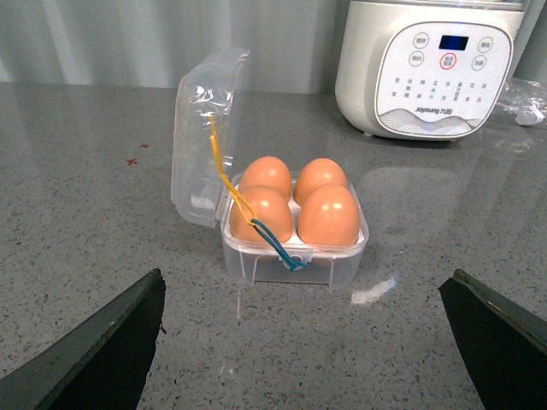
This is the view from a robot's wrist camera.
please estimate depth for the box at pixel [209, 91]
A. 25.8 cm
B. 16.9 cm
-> B. 16.9 cm
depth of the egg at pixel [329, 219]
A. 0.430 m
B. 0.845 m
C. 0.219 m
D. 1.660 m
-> C. 0.219 m
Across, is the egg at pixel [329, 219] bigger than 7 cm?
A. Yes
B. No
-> B. No
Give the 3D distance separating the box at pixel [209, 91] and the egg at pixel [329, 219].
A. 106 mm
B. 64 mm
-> A. 106 mm
